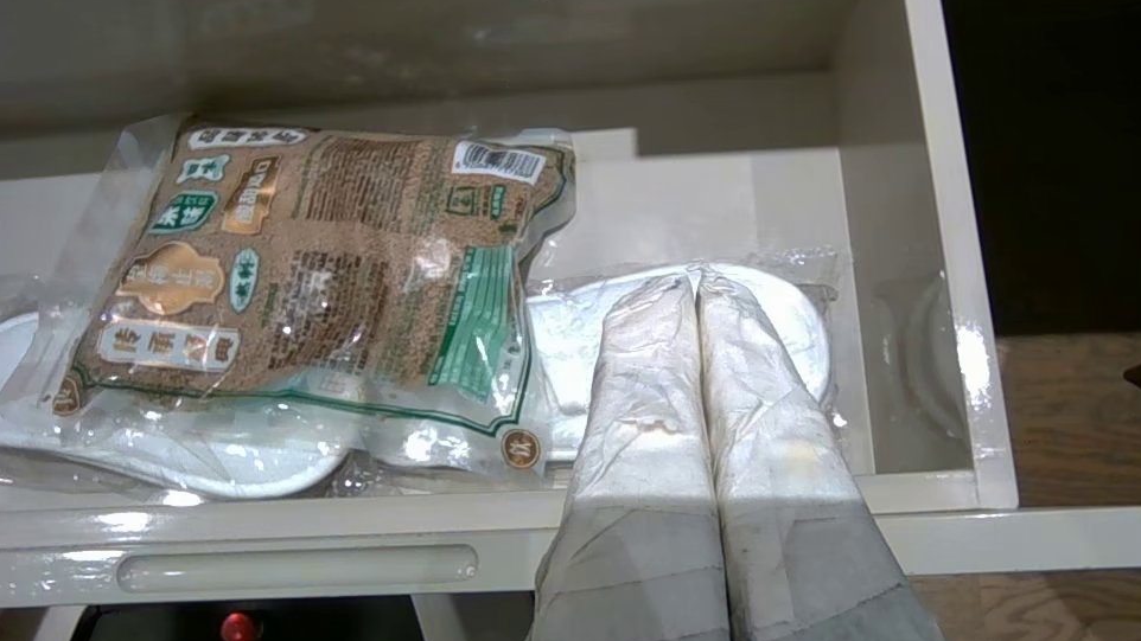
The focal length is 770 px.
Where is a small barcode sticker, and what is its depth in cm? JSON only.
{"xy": [478, 161], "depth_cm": 46.7}
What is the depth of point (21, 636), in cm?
60.8
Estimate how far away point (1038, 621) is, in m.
0.822
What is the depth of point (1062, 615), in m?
0.823
